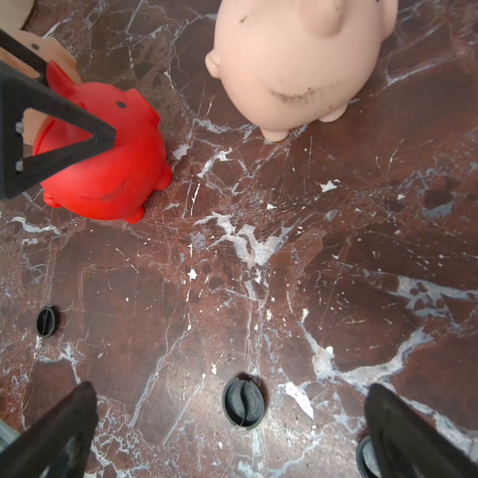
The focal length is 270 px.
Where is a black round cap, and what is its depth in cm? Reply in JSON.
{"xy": [243, 404], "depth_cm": 22.1}
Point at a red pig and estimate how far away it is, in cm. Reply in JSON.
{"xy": [105, 186], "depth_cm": 22.3}
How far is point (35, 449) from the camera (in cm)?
6.7
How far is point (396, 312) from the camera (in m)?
0.19
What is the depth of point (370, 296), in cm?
19.8
